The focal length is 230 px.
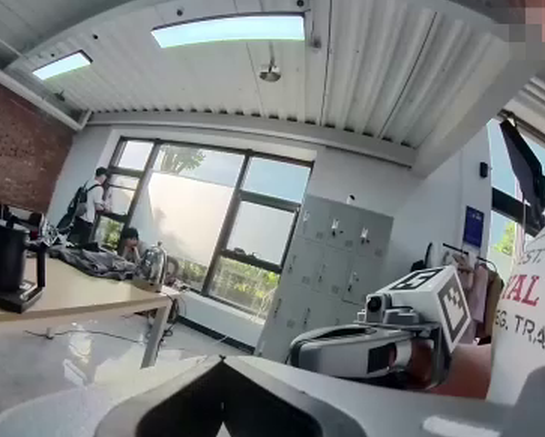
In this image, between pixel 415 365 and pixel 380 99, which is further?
pixel 380 99

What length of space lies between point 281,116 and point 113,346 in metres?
3.142

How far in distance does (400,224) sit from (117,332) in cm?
325.5

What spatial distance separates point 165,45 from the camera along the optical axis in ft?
5.132

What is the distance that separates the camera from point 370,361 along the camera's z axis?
16.0 cm

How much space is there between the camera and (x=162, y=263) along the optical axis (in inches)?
37.82

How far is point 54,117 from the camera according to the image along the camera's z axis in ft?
9.384

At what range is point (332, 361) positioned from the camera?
153 mm

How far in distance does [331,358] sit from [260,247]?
2849 millimetres

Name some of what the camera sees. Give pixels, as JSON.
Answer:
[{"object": "kettle", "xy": [3, 254]}]

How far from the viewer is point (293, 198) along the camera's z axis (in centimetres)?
310.4

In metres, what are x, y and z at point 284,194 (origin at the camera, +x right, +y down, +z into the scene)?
(0.165, -0.326, 3.129)

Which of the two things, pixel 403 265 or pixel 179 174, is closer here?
pixel 403 265

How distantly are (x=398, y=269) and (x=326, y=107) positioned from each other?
198.2cm

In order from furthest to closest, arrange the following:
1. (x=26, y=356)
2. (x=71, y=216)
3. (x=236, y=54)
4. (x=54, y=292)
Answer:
1. (x=71, y=216)
2. (x=236, y=54)
3. (x=26, y=356)
4. (x=54, y=292)

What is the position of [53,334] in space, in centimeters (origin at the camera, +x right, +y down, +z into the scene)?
(-156.5, 82.4, 102.0)

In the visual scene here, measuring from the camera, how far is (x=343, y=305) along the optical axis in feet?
6.715

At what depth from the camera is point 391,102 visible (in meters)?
2.175
